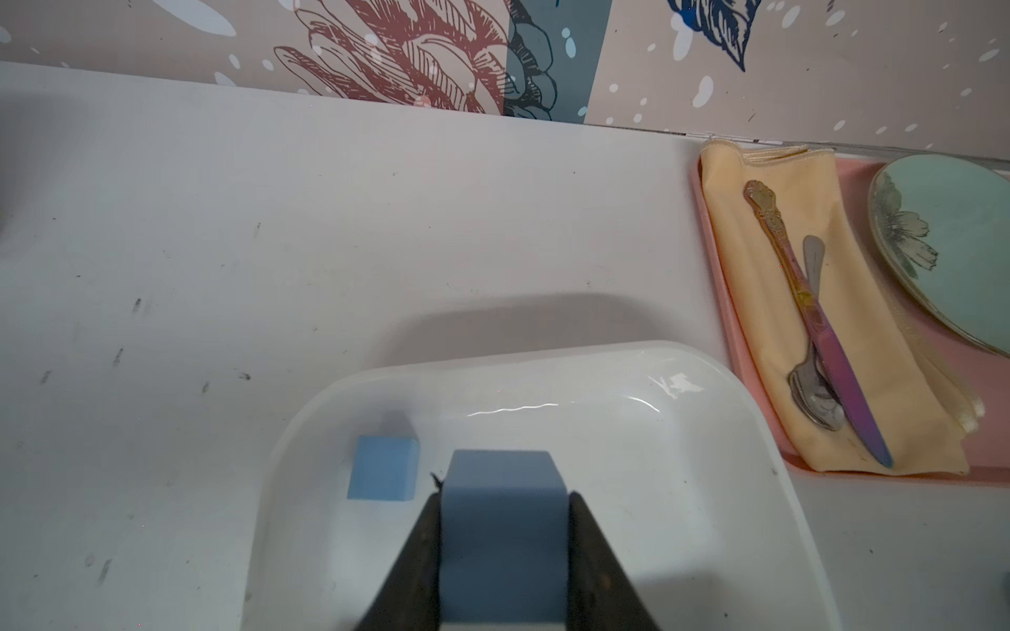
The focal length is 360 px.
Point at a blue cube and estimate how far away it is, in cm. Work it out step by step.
Position in the image: (384, 474)
Opposite edges: (353, 467), (416, 470)
Apparent span = √((416 - 353)² + (470 - 467)²) = 63 px
True span ≈ 3.4 cm
Distance from the camera = focal length · true span / apparent span = 360 · 3.4 / 63 = 19.4 cm
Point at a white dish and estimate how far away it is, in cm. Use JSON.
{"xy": [647, 421], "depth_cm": 24.0}
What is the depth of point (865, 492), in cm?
23.6
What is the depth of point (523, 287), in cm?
27.8
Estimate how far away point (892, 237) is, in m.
0.308
